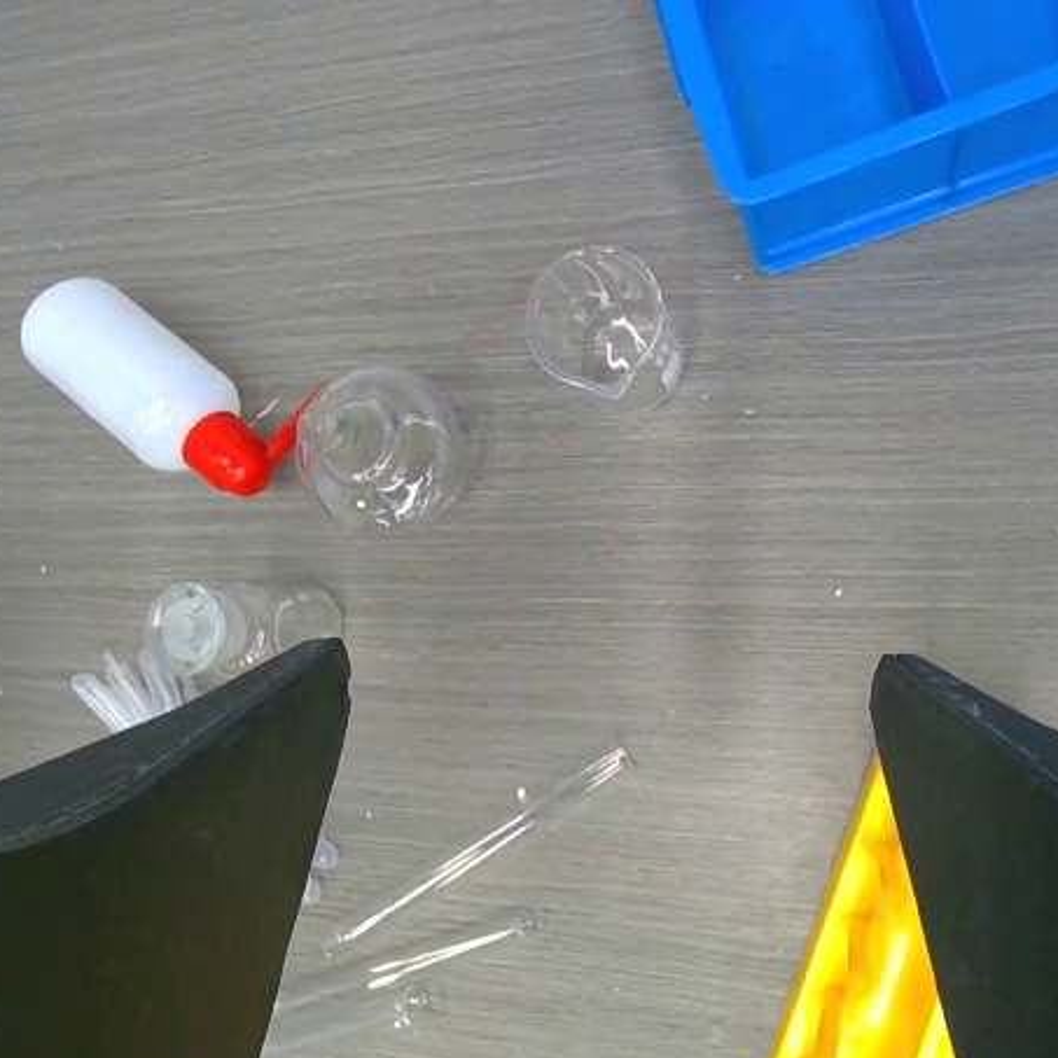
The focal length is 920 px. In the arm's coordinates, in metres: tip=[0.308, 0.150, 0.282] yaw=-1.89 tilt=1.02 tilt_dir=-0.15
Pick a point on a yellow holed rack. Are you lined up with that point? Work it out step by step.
Yellow holed rack: pixel (865, 1045)
Going straight down, the gripper lands at: (774, 672)
Offset right in the picture ≈ 0.037 m
Offset up in the picture ≈ -0.143 m
Picture right, in the arm's axes = (cos(yaw), sin(yaw)) = (cos(-1.89), sin(-1.89)) = (-0.314, -0.949)
Picture up, in the arm's axes = (-sin(yaw), cos(yaw)) = (0.949, -0.314)
Move = offset right * picture right + offset up * picture up = 0.037 * (-0.314, -0.949) + (-0.143) * (0.949, -0.314) = (-0.147, 0.010) m
New position = tip + move = (0.308, 0.150) + (-0.147, 0.010) = (0.161, 0.160) m
Distance to move = sqrt((-0.147)^2 + 0.010^2) = 0.147 m
Lined up (within 0.02 m)? 0.147 >= 0.02, so no
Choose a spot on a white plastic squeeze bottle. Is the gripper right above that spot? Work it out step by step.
White plastic squeeze bottle: pixel (117, 363)
Going straight down, the gripper lands at: (774, 672)
Offset right in the picture ≈ -0.304 m
Offset up in the picture ≈ 0.146 m
Picture right, in the arm's axes = (cos(yaw), sin(yaw)) = (cos(-1.89), sin(-1.89)) = (-0.314, -0.949)
Picture up, in the arm's axes = (-sin(yaw), cos(yaw)) = (0.949, -0.314)
Move = offset right * picture right + offset up * picture up = -0.304 * (-0.314, -0.949) + 0.146 * (0.949, -0.314) = (0.234, 0.243) m
New position = tip + move = (0.308, 0.150) + (0.234, 0.243) = (0.542, 0.393) m
Distance to move = sqrt(0.234^2 + 0.243^2) = 0.337 m
Lined up (within 0.02 m)? 0.337 >= 0.02, so no
